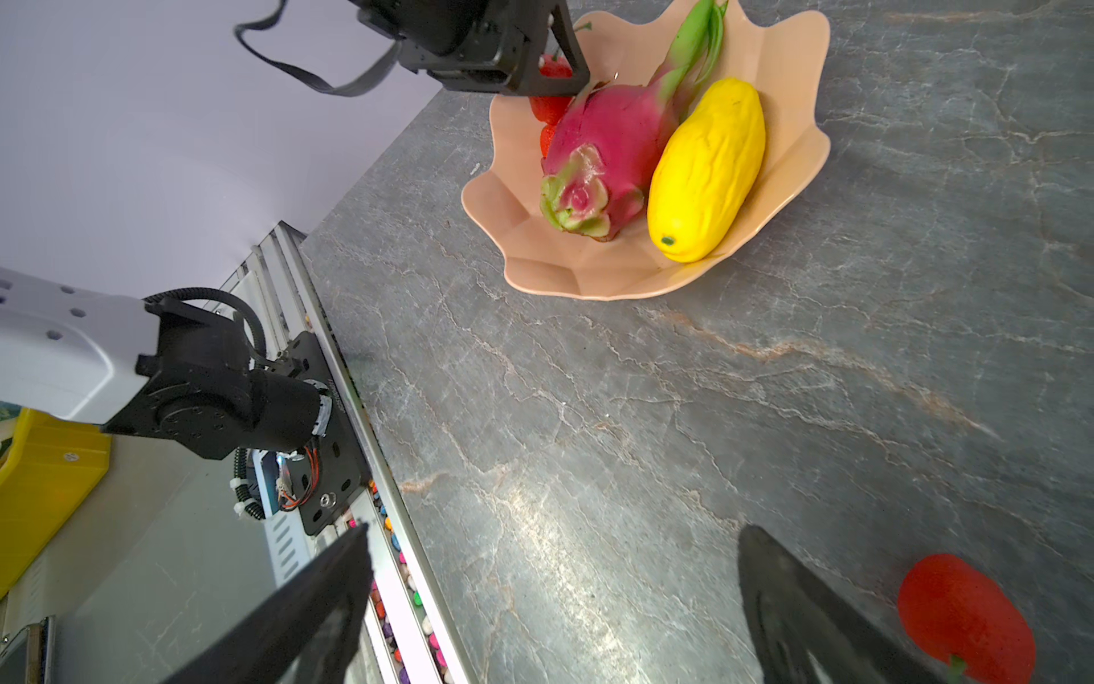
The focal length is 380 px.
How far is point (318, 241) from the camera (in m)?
0.500
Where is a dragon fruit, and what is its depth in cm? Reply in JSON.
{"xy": [617, 124], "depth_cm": 24.0}
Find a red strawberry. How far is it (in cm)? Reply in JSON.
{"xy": [959, 616], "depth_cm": 15.2}
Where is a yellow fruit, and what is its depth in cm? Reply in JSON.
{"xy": [708, 167], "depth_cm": 21.1}
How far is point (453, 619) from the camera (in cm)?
26.1
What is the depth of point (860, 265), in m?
0.234
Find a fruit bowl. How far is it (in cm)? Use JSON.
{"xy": [564, 264], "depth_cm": 29.1}
